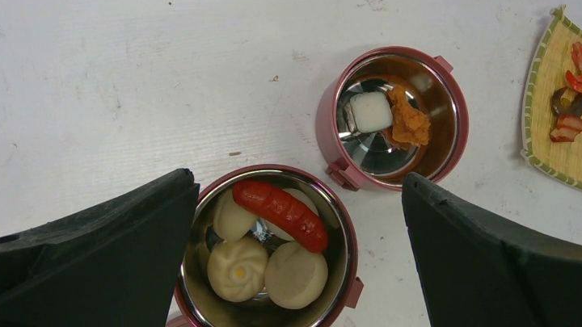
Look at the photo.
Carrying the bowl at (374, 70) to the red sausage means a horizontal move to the left in the frame.
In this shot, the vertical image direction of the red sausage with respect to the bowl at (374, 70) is down.
